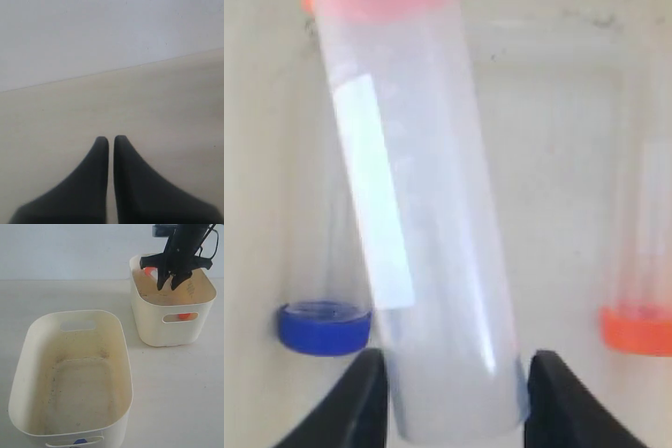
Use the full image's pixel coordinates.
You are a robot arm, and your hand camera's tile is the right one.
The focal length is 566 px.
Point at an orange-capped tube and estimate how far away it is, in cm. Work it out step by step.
Location: (429, 219)
Edges: (356, 222), (492, 194)
Apparent span = √((492 - 356)² + (222 - 194)²) = 139 px
Physical span ≈ 2.8 cm
Distance from the camera = focal length · physical span / apparent span = 566 · 2.8 / 139 = 11.4 cm
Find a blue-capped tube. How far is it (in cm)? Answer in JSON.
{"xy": [325, 325], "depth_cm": 20.4}
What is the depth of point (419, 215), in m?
0.107
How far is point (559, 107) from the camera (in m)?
0.212
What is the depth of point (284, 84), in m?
0.207
